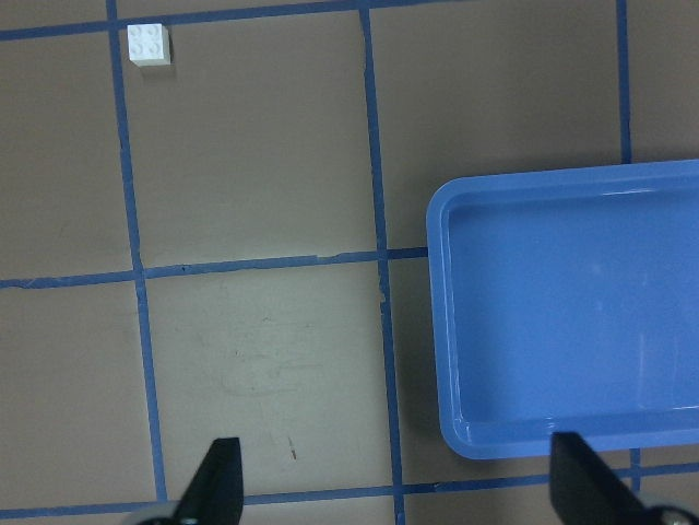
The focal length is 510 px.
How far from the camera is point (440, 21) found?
48.3 centimetres

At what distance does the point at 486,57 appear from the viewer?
0.485 m

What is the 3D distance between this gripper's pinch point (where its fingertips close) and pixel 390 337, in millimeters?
346

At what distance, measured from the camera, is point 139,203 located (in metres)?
0.498

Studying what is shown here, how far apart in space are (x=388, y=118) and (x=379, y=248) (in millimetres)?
126

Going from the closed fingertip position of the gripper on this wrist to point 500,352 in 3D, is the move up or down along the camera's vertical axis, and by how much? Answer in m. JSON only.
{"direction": "down", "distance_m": 0.030}

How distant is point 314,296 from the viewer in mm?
503

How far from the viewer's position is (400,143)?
0.492 metres

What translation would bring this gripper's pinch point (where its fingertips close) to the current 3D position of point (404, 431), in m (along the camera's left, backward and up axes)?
(-0.040, -0.351, -0.111)

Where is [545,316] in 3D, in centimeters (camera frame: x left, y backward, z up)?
(-19.0, -50.0, -5.1)

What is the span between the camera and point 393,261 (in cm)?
49.9

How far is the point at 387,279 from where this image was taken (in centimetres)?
50.1

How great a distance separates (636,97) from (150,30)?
46.3cm

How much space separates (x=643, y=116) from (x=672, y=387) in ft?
0.881

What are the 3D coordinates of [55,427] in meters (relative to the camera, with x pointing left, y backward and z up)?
(0.303, -0.515, -0.165)

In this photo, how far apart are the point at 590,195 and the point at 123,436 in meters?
0.523

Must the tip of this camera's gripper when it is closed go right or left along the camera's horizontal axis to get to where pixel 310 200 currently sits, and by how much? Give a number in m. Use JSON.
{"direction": "left", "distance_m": 0.053}

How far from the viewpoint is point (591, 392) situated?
0.504 meters

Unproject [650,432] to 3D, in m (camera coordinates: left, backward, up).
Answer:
(-0.285, -0.483, -0.161)

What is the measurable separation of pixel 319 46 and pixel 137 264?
10.91 inches

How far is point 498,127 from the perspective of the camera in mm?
489

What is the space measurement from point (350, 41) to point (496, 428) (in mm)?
403
